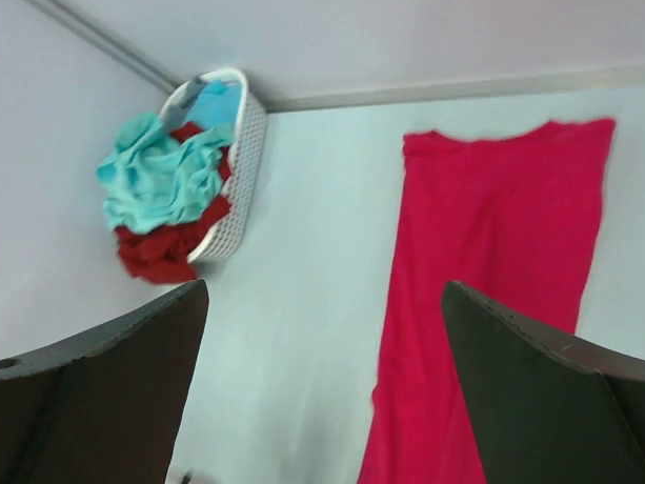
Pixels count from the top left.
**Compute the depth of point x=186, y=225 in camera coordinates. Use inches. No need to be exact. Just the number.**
25

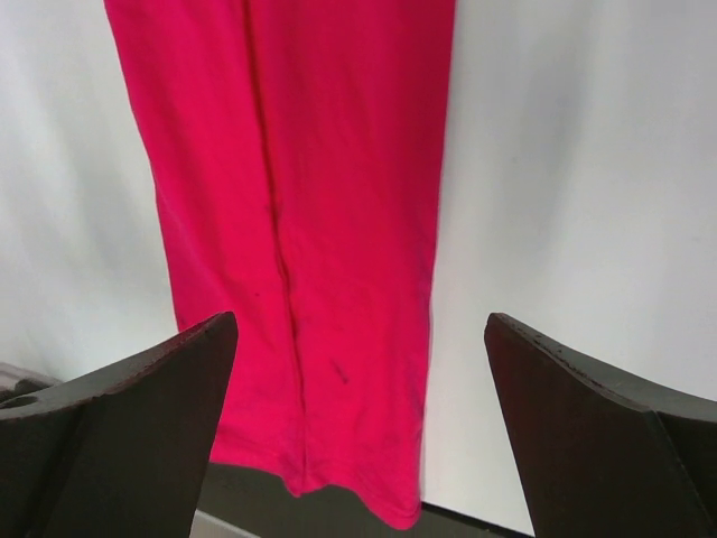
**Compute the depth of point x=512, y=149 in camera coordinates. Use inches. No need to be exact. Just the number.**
8

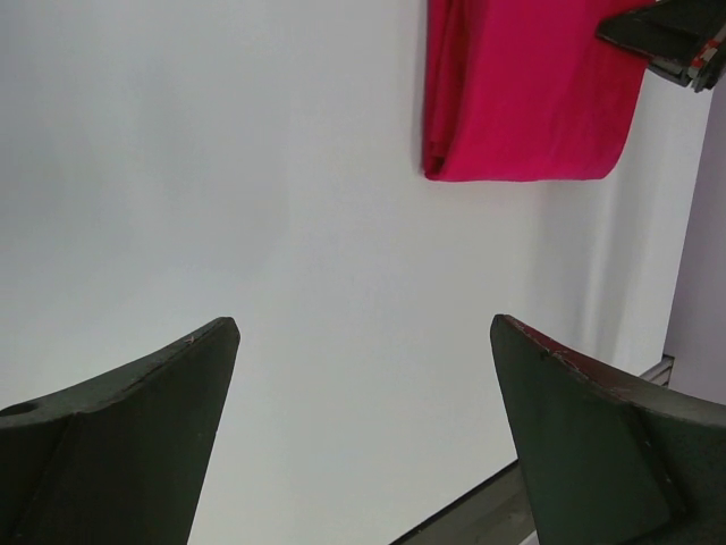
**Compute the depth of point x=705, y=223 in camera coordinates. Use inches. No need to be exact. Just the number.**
27

